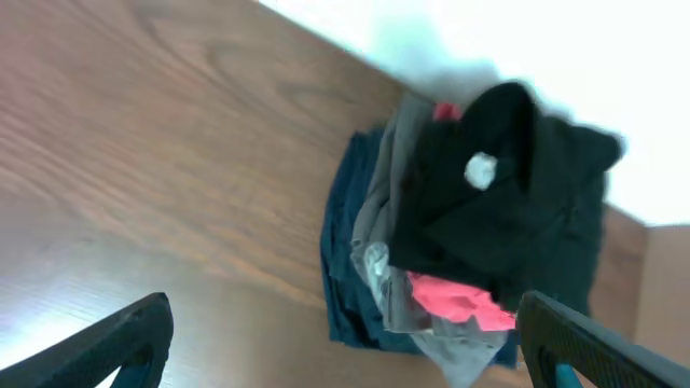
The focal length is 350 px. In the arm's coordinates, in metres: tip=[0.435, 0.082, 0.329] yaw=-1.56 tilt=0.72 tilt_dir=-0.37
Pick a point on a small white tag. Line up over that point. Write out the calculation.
Small white tag: at (480, 170)
Going straight down, the gripper lands at: (251, 285)
Error right in the image ≈ 0.196 m
Error up in the image ≈ 0.112 m
Image right, in the arm's axes = (cos(yaw), sin(yaw)) = (cos(-1.56), sin(-1.56)) = (0.011, -1.000)
Image up, in the arm's axes = (-sin(yaw), cos(yaw)) = (1.000, 0.011)
Move = error right × image right + error up × image up = 0.196 × (0.011, -1.000) + 0.112 × (1.000, 0.011) = (0.114, -0.195) m
New position = tip + move = (0.435, 0.082) + (0.114, -0.195) = (0.549, -0.113) m
Length of the move = √(0.114² + (-0.195)²) = 0.226 m
Already lined up (within 0.02 m)? 0.226 ≥ 0.02, so no
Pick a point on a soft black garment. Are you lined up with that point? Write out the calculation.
Soft black garment: at (507, 238)
Going straight down, the gripper lands at: (251, 285)
Error right in the image ≈ 0.213 m
Error up in the image ≈ 0.046 m
Image right, in the arm's axes = (cos(yaw), sin(yaw)) = (cos(-1.56), sin(-1.56)) = (0.011, -1.000)
Image up, in the arm's axes = (-sin(yaw), cos(yaw)) = (1.000, 0.011)
Move = error right × image right + error up × image up = 0.213 × (0.011, -1.000) + 0.046 × (1.000, 0.011) = (0.048, -0.212) m
New position = tip + move = (0.435, 0.082) + (0.048, -0.212) = (0.483, -0.130) m
Length of the move = √(0.048² + (-0.212)²) = 0.217 m
Lined up (within 0.02 m)? 0.217 ≥ 0.02, so no
